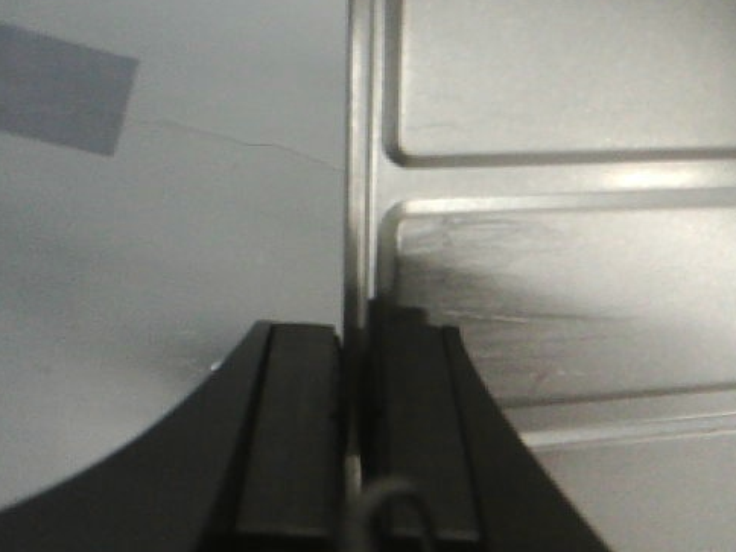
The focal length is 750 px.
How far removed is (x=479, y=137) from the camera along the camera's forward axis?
0.433ft

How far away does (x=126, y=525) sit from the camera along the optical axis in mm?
64

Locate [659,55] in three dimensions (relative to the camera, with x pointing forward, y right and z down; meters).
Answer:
(0.138, 0.053, -0.041)

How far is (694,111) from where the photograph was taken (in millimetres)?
141

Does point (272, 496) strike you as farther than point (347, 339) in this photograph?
No

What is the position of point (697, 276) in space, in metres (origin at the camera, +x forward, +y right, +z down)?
(0.143, 0.061, 0.000)

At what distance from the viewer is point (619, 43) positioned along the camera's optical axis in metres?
0.136

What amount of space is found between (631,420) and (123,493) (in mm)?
108

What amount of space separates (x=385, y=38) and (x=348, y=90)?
10mm

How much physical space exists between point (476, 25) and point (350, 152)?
32mm

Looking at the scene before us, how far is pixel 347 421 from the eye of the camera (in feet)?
0.375

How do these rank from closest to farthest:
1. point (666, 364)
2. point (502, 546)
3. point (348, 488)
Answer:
point (502, 546)
point (348, 488)
point (666, 364)

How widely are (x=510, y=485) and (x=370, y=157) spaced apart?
0.200 feet

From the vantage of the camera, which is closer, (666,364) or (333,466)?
(333,466)

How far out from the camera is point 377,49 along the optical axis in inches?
4.72

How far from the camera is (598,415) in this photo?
148mm

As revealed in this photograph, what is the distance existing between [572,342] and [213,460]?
87 mm

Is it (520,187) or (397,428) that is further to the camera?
(520,187)

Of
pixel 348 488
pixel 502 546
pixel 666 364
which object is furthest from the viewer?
pixel 666 364

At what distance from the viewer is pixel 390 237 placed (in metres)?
0.129

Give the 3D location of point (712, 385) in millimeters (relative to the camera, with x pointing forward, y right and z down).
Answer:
(150, 66, 21)

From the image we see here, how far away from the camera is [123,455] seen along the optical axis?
0.077 meters
